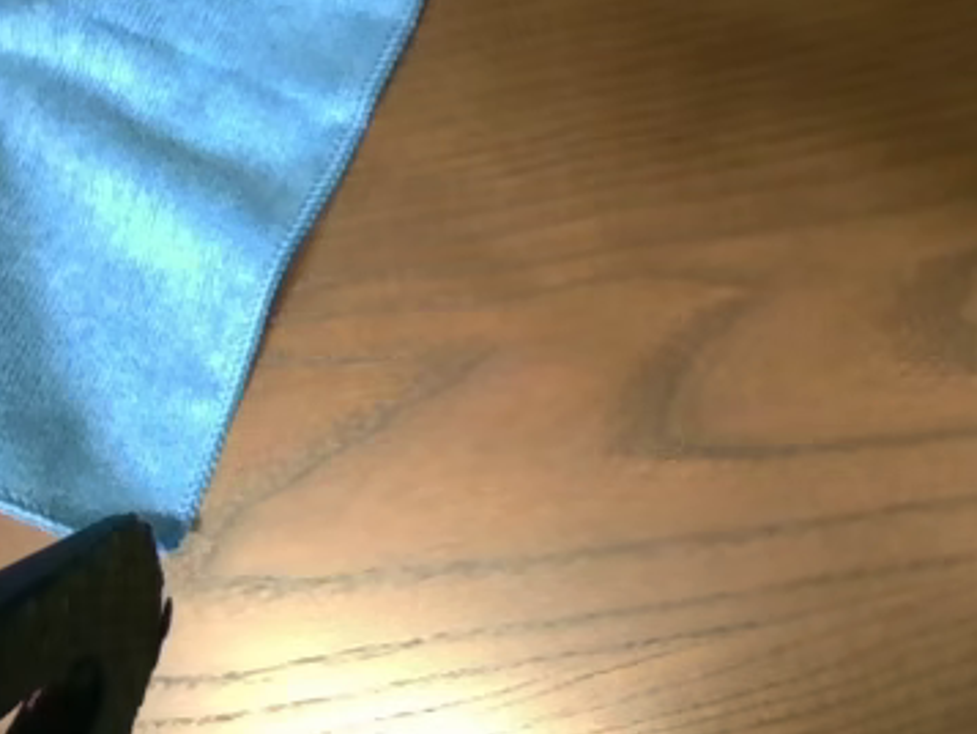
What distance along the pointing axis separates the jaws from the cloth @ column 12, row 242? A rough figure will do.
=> 0.17 meters along the approach axis.
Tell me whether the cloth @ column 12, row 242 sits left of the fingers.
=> Yes
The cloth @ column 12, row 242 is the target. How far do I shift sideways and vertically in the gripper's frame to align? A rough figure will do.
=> The gripper should go 0.17 meters left and 0.03 meters down.
